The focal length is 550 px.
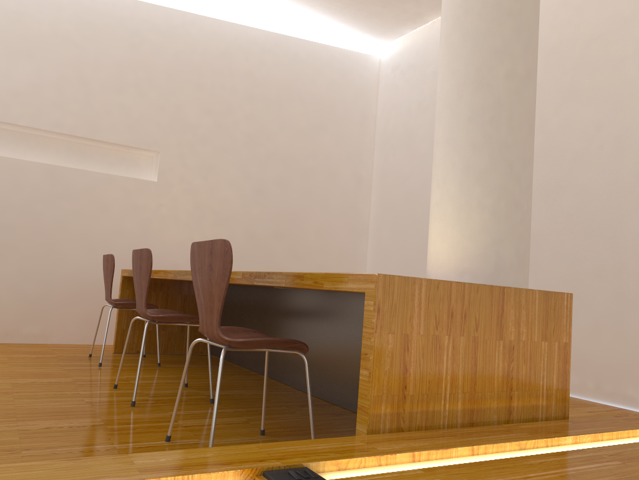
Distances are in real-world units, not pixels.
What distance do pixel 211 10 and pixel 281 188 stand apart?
1.77 metres

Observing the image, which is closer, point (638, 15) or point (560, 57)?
point (638, 15)

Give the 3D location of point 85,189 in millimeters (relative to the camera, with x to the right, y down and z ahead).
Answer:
(-1878, -403, 4434)

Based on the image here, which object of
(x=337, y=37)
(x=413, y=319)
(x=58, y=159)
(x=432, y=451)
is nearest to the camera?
(x=432, y=451)

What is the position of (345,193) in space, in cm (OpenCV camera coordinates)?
(27, -48, 569)

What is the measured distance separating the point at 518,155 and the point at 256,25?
3.86 m

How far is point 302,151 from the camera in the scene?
17.9ft

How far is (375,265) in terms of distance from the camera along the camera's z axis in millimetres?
5645

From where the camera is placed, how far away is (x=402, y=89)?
5.59m

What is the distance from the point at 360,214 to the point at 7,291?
3.29 metres

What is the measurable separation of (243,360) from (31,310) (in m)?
1.75

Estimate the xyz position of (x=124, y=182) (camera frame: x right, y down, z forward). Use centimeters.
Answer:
(-162, -47, 459)

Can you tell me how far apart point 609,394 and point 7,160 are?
4477 mm

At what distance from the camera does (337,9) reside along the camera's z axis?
5250 mm

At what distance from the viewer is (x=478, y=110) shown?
227 cm

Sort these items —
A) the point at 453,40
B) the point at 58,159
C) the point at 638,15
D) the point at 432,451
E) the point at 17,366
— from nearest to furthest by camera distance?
the point at 432,451 → the point at 453,40 → the point at 17,366 → the point at 638,15 → the point at 58,159

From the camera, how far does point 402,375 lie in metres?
1.38

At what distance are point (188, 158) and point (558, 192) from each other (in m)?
3.03

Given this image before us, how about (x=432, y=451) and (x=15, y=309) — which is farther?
(x=15, y=309)

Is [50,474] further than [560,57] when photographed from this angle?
No

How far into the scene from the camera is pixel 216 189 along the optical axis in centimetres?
499

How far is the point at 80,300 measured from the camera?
4381 mm

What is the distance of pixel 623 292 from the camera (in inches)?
134
